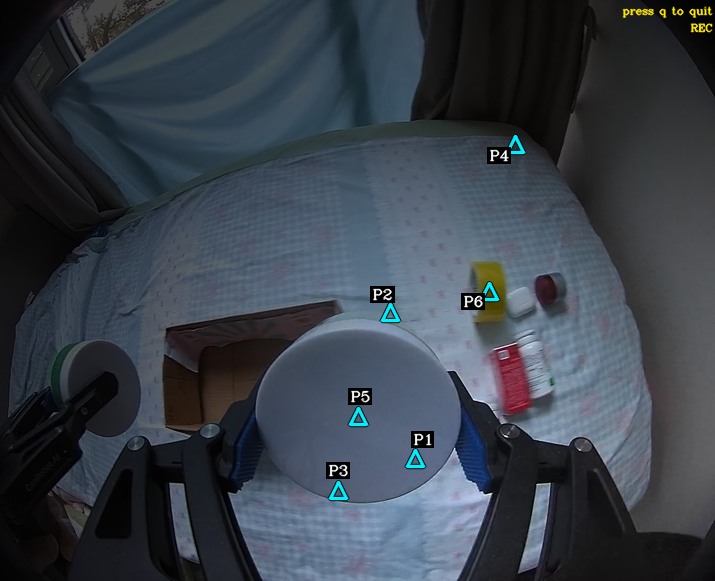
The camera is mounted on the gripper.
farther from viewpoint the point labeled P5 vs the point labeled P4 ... the point labeled P4
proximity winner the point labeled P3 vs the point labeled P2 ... the point labeled P3
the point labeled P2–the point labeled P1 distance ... 14.4 inches
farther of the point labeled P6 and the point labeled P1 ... the point labeled P6
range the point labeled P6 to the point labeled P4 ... 19.6 inches
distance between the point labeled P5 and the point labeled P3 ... 1.2 inches
